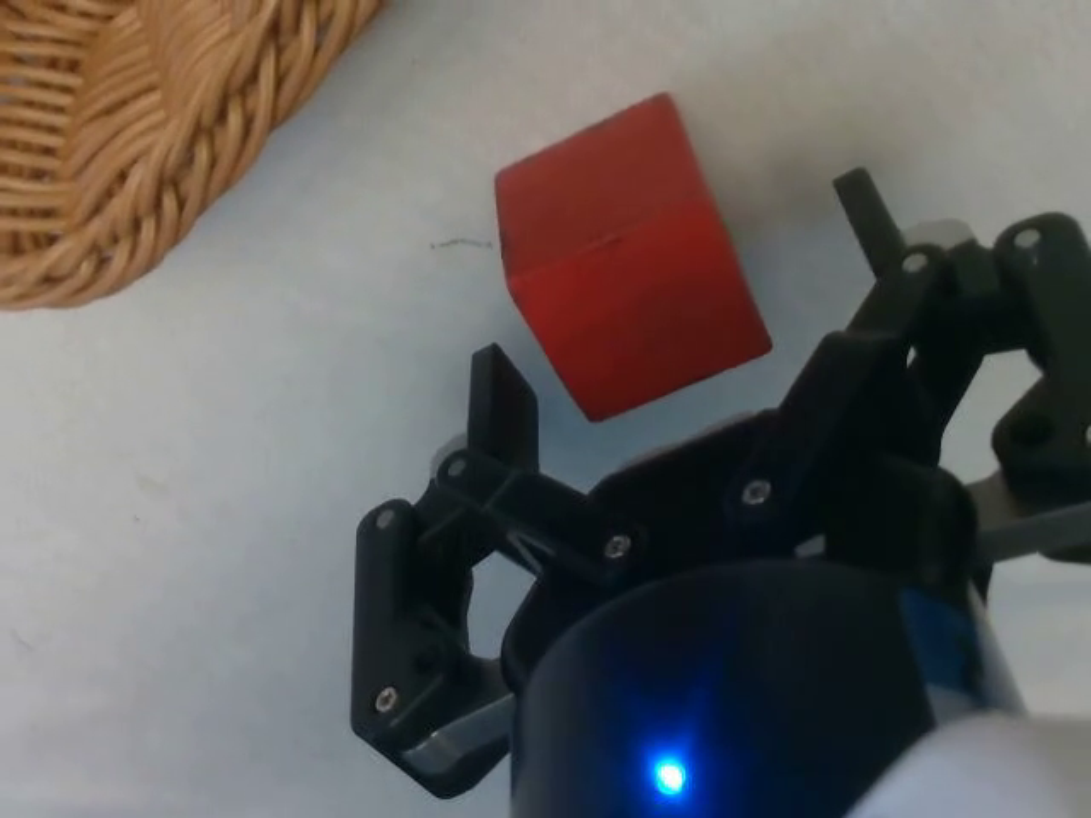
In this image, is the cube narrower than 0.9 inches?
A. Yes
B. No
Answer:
B
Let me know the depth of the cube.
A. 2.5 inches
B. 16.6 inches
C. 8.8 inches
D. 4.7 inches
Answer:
C
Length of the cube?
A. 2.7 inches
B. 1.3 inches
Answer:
A
